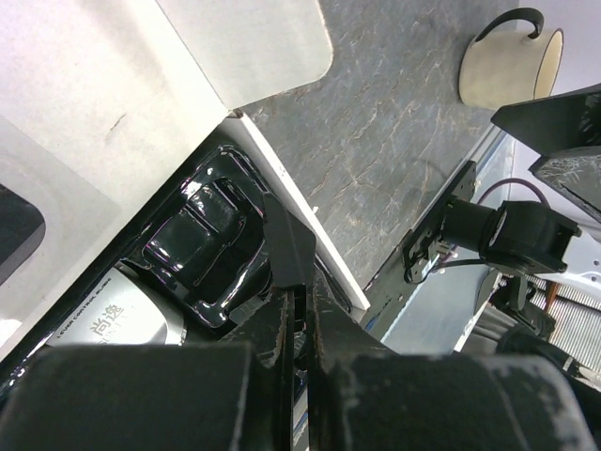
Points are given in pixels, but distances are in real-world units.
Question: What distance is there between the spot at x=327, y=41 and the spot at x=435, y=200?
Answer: 43.3 centimeters

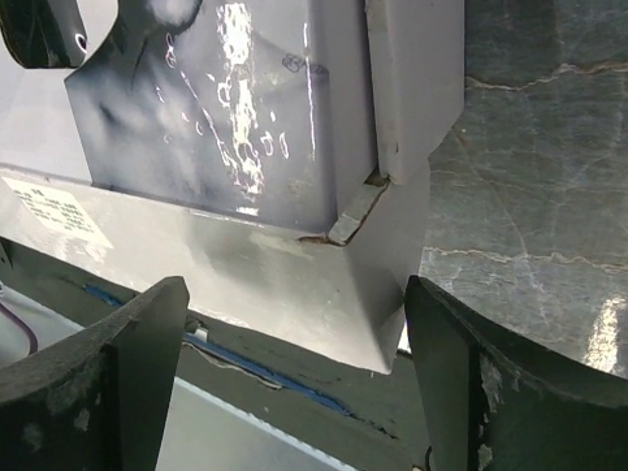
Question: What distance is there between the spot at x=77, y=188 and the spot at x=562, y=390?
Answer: 15.3 centimeters

